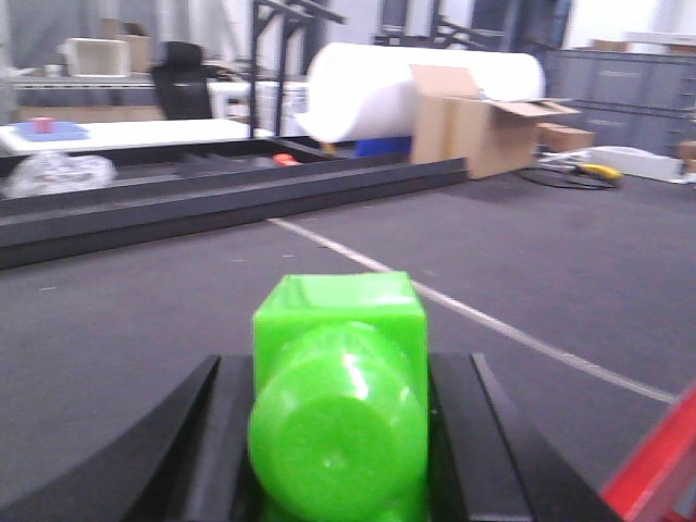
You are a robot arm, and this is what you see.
Who is nearer to the camera, the point at (85, 450) or the cardboard box at (479, 124)?
the point at (85, 450)
Is it the case that the large white roll at (370, 82) lies farther from the camera than the point at (334, 234)?
yes
What is the depth value of the point at (496, 287)?
97.1 cm
Find the depth of the green block.
8.7 cm
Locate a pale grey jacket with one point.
No pale grey jacket in view, so I can't say.
